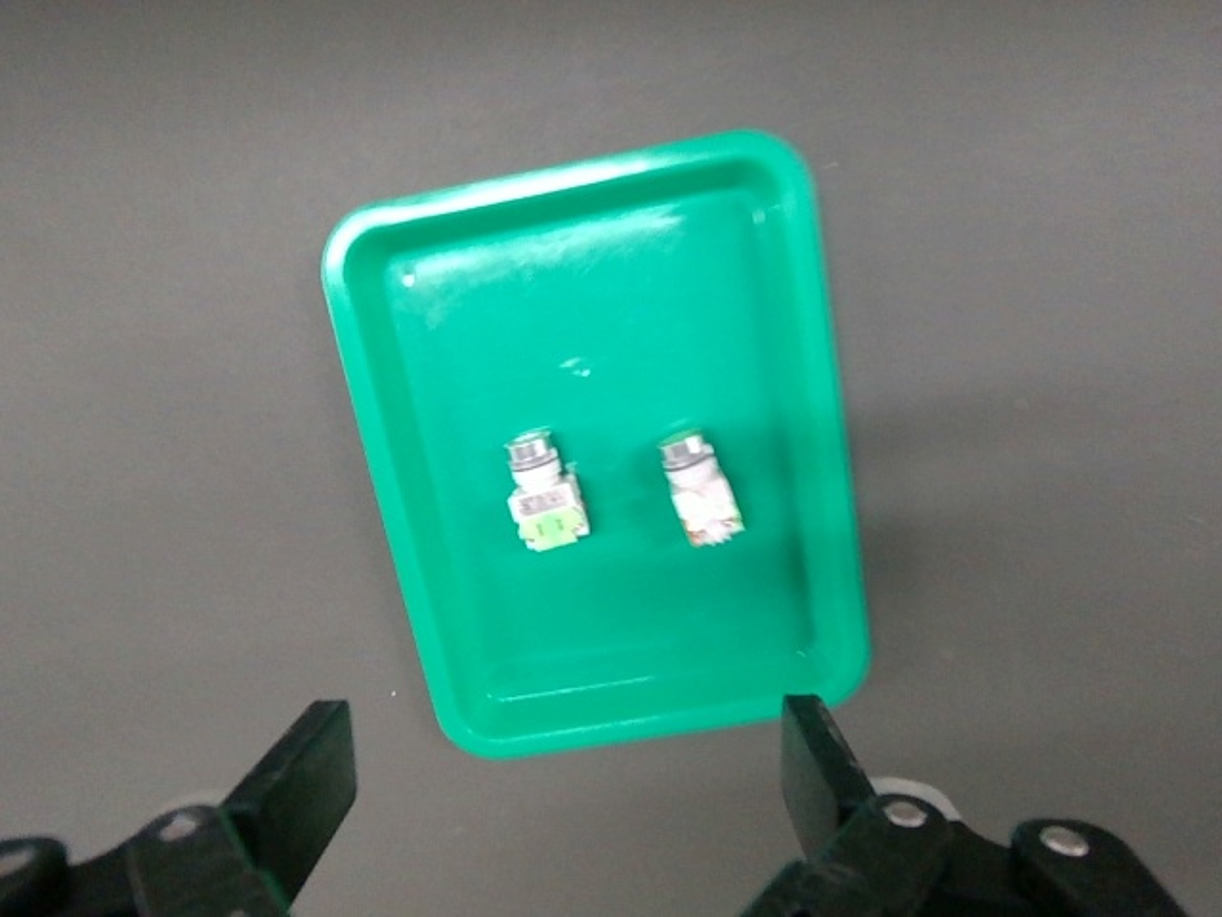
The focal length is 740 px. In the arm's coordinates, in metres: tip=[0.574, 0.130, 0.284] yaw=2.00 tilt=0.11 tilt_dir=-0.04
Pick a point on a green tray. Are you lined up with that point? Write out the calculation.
Green tray: pixel (625, 300)
Where the gripper would land: (622, 483)
Offset right in the picture ≈ 0.004 m
Offset up in the picture ≈ 0.107 m
Picture right, in the arm's axes = (cos(yaw), sin(yaw)) = (cos(2.00), sin(2.00)) = (-0.416, 0.909)
Picture up, in the arm's axes = (-sin(yaw), cos(yaw)) = (-0.909, -0.416)
Move = offset right * picture right + offset up * picture up = 0.004 * (-0.416, 0.909) + 0.107 * (-0.909, -0.416) = (-0.099, -0.041) m
Target = tip + move = (0.574, 0.130) + (-0.099, -0.041) = (0.475, 0.089) m
Distance to move = sqrt((-0.099)^2 + (-0.041)^2) = 0.107 m
Lined up (within 0.02 m)? 0.107 >= 0.02, so no
